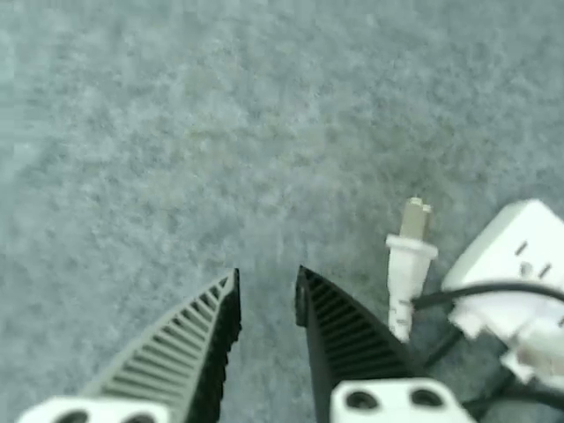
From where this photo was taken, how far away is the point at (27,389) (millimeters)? ~130 mm
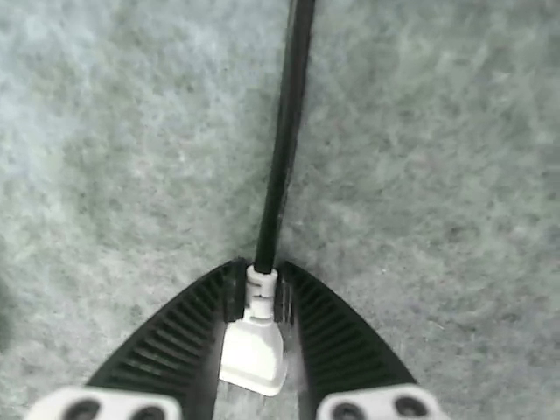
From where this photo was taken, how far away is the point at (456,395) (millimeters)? ~136 mm
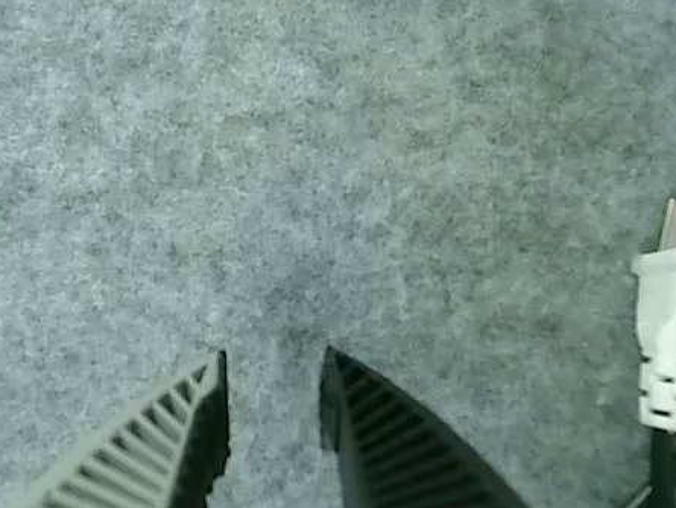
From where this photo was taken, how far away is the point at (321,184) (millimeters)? ~153 mm
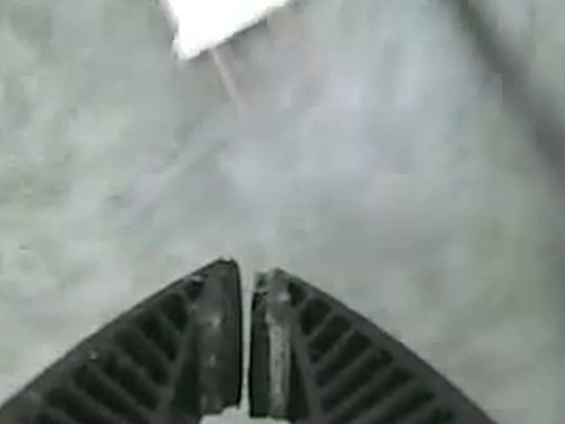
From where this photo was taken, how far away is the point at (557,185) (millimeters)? ~221 mm
